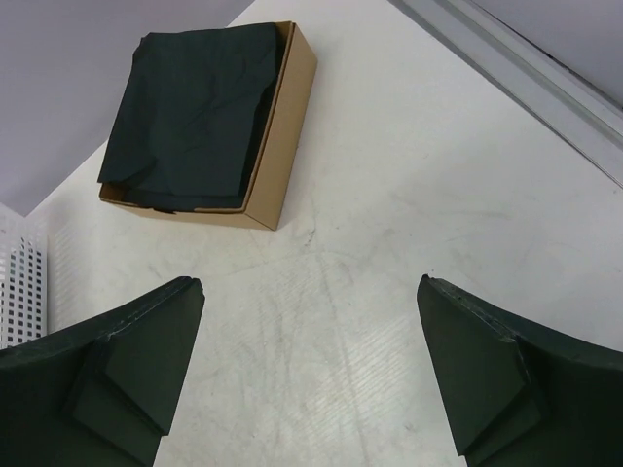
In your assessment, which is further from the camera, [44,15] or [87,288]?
[87,288]

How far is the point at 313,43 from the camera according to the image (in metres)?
0.448

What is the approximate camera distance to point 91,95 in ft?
1.707

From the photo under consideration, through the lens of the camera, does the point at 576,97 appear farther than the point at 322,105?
No

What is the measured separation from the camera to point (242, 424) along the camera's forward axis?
0.349 metres

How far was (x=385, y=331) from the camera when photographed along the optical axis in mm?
321

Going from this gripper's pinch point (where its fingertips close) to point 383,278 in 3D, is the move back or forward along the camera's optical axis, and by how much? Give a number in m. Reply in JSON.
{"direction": "forward", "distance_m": 0.185}

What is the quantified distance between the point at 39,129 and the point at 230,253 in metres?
0.350

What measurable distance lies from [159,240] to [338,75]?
28.3 centimetres

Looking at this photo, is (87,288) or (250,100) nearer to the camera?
(250,100)

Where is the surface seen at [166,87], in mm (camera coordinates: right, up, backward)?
(-173, 176, -461)

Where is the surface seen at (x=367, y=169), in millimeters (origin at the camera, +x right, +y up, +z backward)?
(56, 60, -371)

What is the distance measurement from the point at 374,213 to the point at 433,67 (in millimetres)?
158

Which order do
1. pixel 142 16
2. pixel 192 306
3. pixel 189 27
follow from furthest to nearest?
1. pixel 189 27
2. pixel 142 16
3. pixel 192 306

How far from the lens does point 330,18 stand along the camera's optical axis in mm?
448

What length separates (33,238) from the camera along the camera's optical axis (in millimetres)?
529

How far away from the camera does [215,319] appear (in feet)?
1.294

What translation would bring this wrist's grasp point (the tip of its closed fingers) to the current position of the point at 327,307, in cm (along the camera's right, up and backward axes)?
(1.9, -5.0, -19.9)

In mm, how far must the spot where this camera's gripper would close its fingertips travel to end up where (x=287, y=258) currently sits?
231

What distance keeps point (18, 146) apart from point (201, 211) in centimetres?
35.7

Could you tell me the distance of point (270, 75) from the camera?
0.409 meters

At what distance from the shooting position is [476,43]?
369 millimetres

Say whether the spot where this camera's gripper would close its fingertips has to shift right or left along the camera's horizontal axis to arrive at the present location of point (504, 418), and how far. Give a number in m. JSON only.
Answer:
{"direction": "right", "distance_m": 0.045}

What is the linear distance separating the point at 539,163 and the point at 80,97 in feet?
1.818

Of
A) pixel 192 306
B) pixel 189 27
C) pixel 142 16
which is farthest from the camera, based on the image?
pixel 189 27

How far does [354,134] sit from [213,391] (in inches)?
11.44

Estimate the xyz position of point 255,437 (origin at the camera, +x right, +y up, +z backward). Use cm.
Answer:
(-4.8, -18.4, -34.1)
